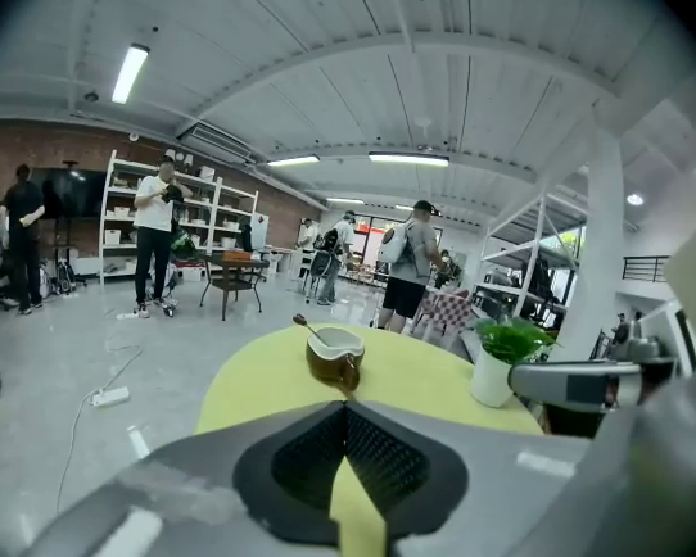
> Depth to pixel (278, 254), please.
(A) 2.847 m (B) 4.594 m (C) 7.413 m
B
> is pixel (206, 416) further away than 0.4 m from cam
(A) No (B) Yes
A
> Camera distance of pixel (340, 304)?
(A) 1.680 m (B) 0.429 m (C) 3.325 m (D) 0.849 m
C
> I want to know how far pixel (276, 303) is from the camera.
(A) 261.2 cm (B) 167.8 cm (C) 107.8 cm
A
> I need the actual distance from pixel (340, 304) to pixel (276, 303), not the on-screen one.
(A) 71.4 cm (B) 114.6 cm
B
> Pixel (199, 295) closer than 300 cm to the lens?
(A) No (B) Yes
B
